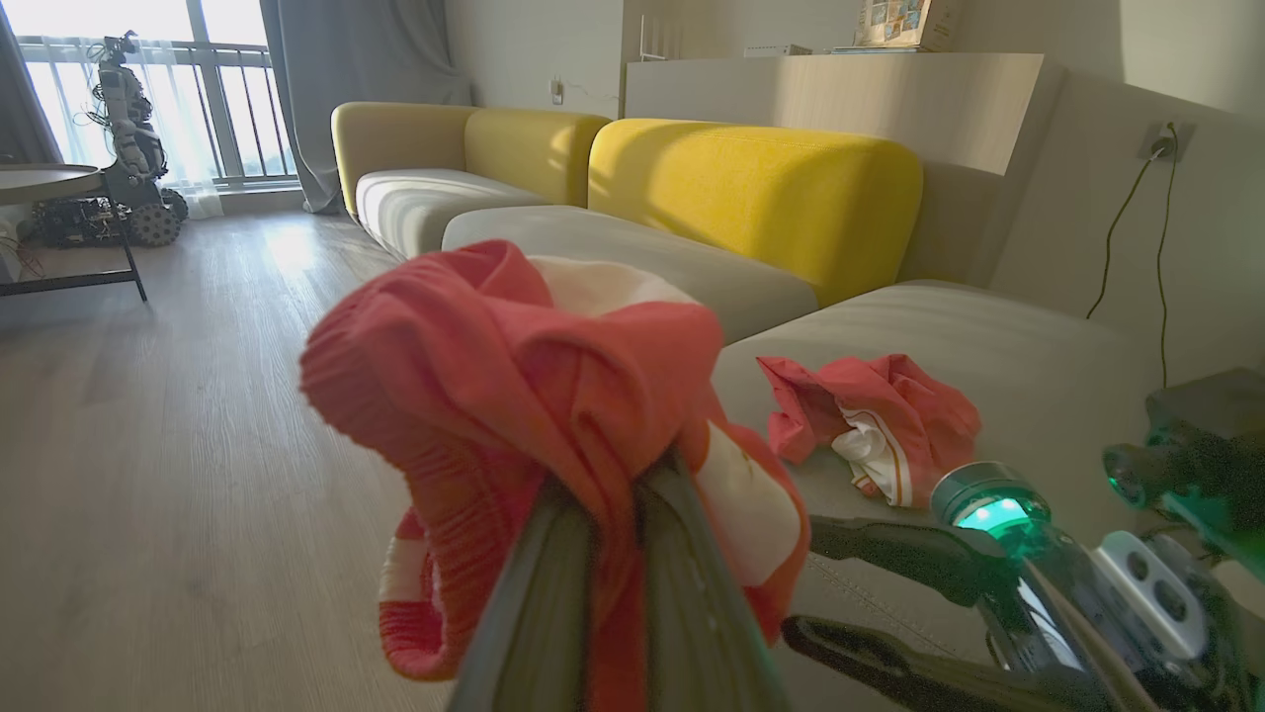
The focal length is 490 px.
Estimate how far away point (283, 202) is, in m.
2.957
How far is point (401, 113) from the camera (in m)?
2.464
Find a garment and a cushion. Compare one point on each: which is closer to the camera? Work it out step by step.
Garment: at (872, 408), depth ≈ 45.6 cm
Cushion: at (410, 199), depth ≈ 185.4 cm
Comparison: 45.6 < 185.4
Closer to the camera: garment
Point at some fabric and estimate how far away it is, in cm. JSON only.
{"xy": [793, 196], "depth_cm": 118.7}
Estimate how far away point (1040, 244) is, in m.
1.246
